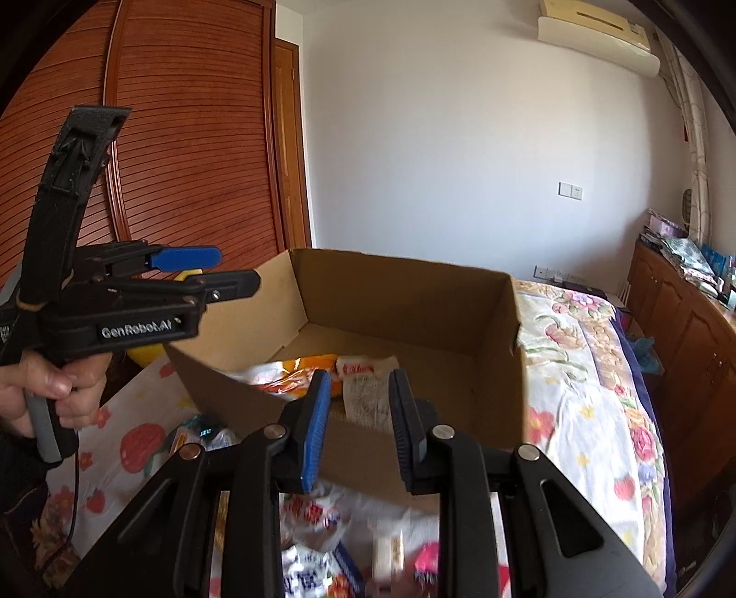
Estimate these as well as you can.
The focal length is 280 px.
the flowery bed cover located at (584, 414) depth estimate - 232 millimeters
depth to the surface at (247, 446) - 68 millimeters
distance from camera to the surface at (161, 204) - 639 millimeters
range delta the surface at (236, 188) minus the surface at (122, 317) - 803 millimeters
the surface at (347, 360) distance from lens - 333 millimeters
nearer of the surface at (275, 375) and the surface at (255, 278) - the surface at (255, 278)
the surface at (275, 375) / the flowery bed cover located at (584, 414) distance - 357 millimeters
